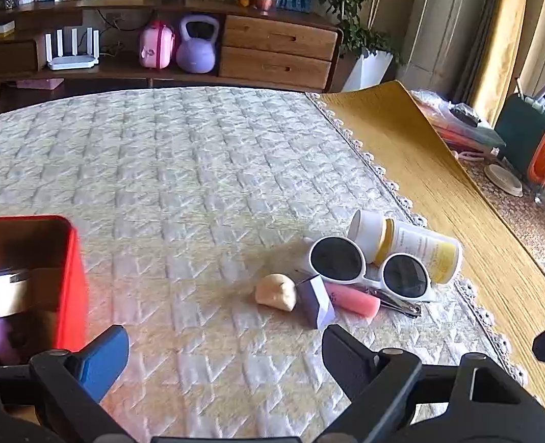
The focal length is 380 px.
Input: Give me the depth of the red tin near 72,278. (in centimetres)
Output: 20.3 centimetres
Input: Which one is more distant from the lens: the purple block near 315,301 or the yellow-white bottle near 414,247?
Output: the yellow-white bottle
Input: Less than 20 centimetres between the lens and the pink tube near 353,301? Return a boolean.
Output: false
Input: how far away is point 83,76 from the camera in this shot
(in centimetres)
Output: 149.1 centimetres
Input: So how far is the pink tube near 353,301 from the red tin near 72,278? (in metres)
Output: 0.202 metres
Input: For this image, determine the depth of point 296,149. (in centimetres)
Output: 49.0 centimetres
